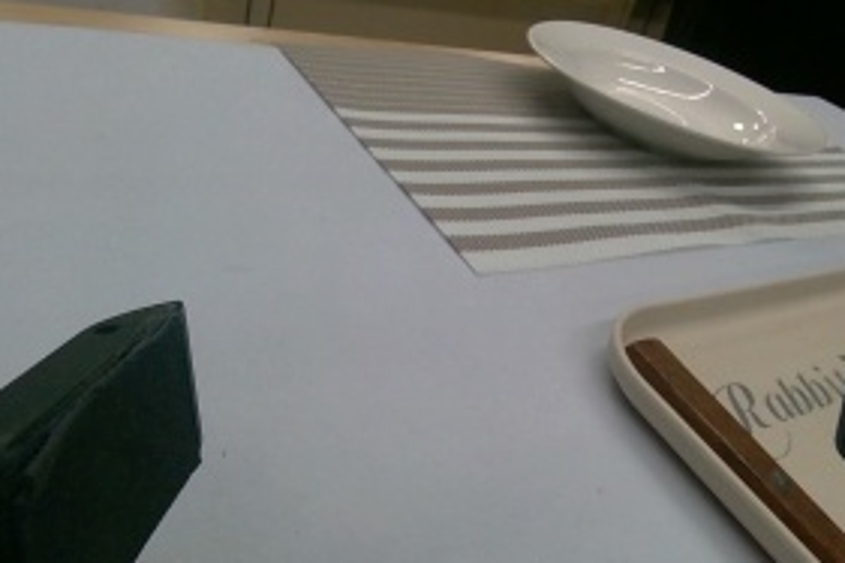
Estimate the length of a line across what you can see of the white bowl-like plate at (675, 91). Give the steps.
Actual span ≈ 19.0 cm
Edges: (531, 46), (813, 152)
Apparent span = √((813 − 531)² + (152 − 46)²) = 301 px
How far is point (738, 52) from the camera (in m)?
1.368
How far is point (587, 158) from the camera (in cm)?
38.4
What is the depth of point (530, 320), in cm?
24.2
